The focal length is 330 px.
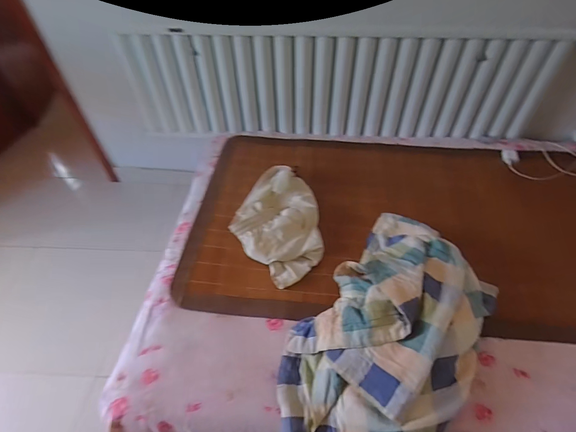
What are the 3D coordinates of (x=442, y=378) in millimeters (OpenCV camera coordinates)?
(358, 377, 757)

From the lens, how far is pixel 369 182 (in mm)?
1341

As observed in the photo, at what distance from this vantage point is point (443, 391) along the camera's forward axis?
75.3 centimetres

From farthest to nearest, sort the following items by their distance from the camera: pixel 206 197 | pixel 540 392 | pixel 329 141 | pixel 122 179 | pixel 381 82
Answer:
pixel 122 179 → pixel 329 141 → pixel 381 82 → pixel 206 197 → pixel 540 392

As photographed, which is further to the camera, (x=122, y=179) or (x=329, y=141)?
(x=122, y=179)

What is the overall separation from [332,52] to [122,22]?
0.794 m

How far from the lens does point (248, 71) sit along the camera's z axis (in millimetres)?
1371

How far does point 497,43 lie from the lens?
124.2 cm

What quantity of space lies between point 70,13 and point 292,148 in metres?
0.955

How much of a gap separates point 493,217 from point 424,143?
50.2 cm

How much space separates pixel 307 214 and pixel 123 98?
3.321 ft

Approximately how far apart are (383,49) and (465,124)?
1.740 feet

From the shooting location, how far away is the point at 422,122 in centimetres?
148.6

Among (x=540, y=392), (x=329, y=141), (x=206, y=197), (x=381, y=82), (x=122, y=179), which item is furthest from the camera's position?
(x=122, y=179)

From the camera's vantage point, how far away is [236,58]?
4.360 feet

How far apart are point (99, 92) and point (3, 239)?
0.915 m

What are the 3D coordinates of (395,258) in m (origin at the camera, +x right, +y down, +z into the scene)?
(0.314, 0.125, 0.950)

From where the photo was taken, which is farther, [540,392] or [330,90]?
[330,90]

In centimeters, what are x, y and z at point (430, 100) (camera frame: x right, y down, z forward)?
(61.9, -49.9, 141.4)

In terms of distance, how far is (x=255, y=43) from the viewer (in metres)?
1.291

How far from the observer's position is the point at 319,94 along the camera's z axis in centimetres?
141.7

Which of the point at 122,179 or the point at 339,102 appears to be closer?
the point at 339,102

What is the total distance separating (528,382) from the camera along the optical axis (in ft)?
2.646
